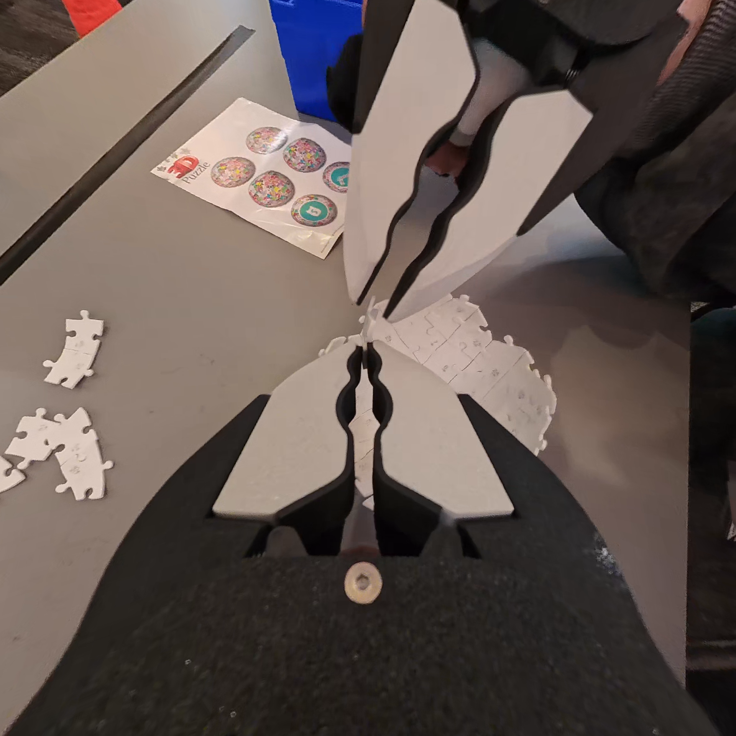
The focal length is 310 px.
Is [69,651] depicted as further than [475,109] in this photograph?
No

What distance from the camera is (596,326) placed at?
0.279 m

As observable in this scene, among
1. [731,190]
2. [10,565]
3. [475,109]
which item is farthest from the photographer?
[10,565]

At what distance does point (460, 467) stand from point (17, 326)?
360 millimetres

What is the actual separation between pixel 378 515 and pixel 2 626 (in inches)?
10.75

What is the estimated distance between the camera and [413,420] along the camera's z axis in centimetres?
8.6

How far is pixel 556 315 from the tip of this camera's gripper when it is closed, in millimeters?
225

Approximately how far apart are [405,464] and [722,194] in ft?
0.812

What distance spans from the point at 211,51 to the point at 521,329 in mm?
512

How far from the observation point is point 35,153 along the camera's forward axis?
31.8cm

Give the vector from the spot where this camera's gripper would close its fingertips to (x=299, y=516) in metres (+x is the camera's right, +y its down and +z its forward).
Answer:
(-0.013, 0.041, -0.079)

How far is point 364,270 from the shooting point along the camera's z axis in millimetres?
116

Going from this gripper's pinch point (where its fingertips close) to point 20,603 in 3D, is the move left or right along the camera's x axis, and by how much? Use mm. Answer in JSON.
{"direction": "left", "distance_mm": 211}

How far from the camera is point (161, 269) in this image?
27.7 cm

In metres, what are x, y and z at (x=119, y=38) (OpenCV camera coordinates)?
(-0.316, -0.419, 0.393)

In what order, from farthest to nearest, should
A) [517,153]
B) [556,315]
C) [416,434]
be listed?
[556,315], [517,153], [416,434]

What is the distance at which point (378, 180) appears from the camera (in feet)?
0.345

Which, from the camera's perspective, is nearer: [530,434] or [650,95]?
[650,95]

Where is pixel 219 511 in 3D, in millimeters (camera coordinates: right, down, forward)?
(-31, 29, 63)

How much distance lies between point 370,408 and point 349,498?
0.152 metres

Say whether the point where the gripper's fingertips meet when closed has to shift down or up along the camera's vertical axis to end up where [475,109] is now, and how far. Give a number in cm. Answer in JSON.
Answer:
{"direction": "up", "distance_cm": 9.4}

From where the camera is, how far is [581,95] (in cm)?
9.8

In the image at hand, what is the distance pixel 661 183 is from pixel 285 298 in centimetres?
27.2

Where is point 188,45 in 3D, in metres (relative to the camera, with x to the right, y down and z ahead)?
(-0.229, -0.413, 0.395)

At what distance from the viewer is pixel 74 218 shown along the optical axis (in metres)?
0.292

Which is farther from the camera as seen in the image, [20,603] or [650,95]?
[20,603]

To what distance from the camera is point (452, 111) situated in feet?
0.326
